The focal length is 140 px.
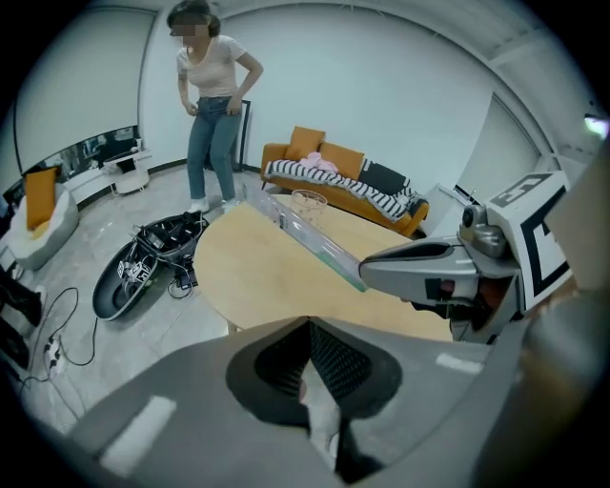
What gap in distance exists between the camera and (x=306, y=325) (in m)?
0.098

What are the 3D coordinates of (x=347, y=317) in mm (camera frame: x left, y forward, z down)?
(-69, 226, 122)

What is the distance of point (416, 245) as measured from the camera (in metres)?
0.131

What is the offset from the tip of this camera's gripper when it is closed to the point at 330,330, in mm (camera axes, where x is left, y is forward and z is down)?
(-7, -27, -1)

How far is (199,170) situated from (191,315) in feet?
3.554

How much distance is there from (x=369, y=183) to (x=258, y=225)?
5.400 ft

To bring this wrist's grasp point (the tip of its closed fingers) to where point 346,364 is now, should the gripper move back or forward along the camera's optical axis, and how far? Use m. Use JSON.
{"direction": "back", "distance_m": 0.047}

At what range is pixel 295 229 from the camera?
18.3 cm

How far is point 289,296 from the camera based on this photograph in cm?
23.1

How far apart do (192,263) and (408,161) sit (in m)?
2.276

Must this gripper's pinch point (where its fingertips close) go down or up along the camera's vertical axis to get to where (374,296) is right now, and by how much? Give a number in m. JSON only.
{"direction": "down", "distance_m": 0.051}

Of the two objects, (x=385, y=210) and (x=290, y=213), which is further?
(x=385, y=210)

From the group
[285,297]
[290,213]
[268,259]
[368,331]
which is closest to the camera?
[368,331]

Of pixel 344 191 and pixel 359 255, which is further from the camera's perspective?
pixel 344 191

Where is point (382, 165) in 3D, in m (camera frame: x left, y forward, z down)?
(-0.932, 1.515, -1.009)

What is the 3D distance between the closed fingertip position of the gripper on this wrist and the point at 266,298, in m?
0.134

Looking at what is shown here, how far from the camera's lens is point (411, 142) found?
124.3 cm

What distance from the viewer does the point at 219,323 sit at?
52.3cm

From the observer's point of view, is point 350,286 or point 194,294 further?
point 194,294

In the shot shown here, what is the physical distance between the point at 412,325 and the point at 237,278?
1.162ft

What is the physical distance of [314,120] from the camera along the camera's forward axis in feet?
4.700

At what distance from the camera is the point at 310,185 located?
4.298 ft

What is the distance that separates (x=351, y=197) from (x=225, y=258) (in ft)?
4.057

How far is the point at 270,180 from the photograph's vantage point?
1.404m

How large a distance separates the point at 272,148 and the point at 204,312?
1.483 metres

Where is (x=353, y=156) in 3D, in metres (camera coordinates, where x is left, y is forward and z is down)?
(-0.523, 1.435, -1.027)

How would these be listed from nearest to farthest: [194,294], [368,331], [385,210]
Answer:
[368,331], [194,294], [385,210]
